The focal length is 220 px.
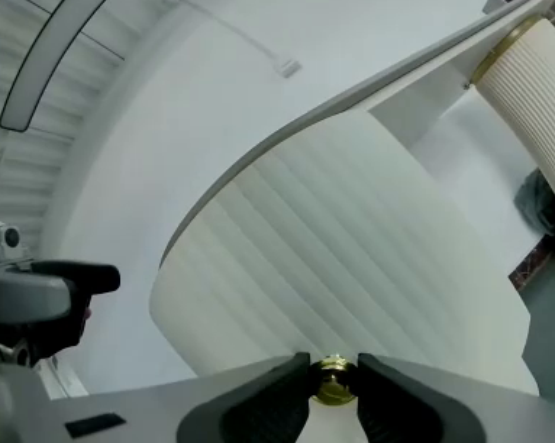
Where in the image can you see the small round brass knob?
(332, 378)

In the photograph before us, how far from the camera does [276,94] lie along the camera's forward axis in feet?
2.920

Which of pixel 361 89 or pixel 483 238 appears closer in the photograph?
pixel 361 89

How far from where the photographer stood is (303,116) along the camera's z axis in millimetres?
224

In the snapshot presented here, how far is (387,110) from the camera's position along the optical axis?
279mm

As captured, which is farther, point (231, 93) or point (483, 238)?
point (231, 93)

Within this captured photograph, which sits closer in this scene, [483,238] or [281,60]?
[483,238]

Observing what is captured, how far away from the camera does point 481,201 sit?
593 millimetres

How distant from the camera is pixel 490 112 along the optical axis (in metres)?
0.578

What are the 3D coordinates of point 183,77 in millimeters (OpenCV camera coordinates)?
(-532, -768, 1091)

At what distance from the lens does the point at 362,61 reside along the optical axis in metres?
0.765

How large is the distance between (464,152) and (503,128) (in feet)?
0.761

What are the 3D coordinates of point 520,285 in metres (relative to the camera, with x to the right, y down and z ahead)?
(0.949, 0.237, 0.504)

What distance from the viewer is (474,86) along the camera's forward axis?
418mm

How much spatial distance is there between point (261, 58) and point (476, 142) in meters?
0.991

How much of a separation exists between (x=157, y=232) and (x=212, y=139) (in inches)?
20.71

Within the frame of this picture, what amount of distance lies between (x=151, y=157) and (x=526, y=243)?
5.875 ft

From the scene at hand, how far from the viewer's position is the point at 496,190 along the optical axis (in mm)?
570
